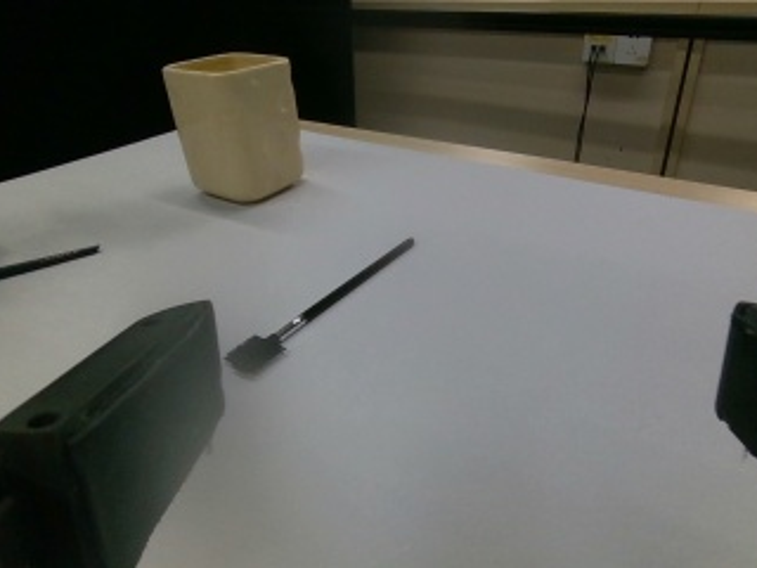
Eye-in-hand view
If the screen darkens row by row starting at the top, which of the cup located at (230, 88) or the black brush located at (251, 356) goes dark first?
the cup

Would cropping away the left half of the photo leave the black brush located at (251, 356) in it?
no

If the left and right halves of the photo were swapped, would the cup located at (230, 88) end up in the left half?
no

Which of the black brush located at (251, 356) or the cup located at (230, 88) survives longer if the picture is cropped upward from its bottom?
the cup

